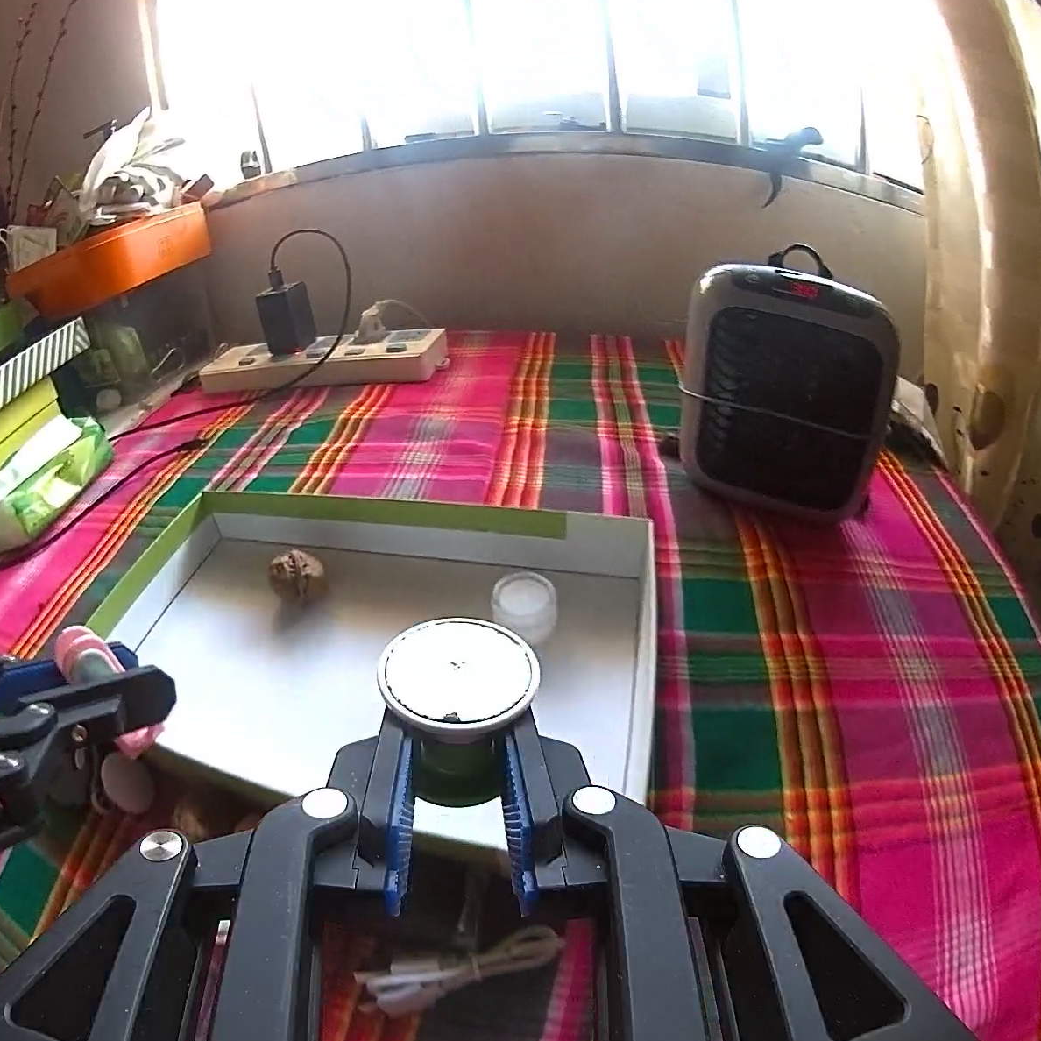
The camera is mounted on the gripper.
If a function returns true when its first argument is nearer the camera, does `check(the round silver-white lid, the power strip)` return true? -> yes
Suppose we store range-from-camera for the power strip and the round silver-white lid. Which gets the maximum of the two ranges, the power strip or the round silver-white lid? -> the power strip
